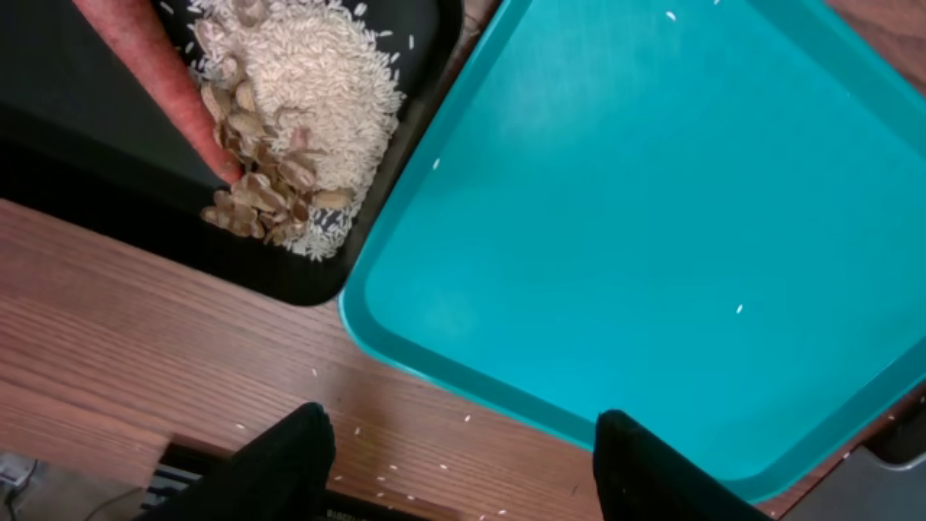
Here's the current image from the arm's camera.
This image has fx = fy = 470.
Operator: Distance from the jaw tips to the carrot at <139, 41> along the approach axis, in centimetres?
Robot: About 16.2 cm along the axis.
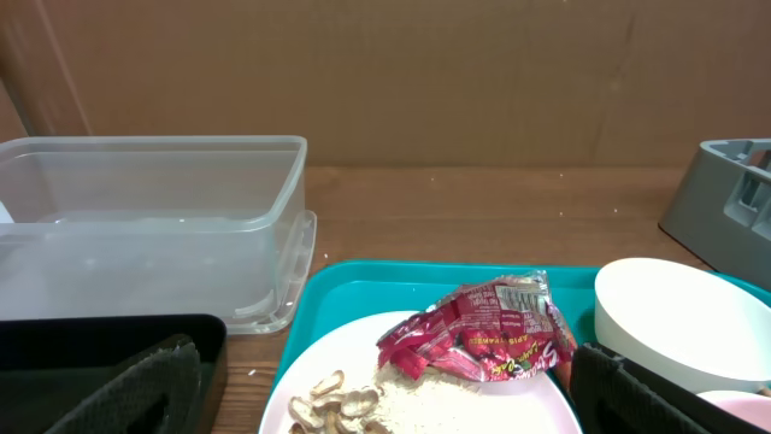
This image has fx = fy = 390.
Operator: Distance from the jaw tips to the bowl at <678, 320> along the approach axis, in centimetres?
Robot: About 14.6 cm along the axis.
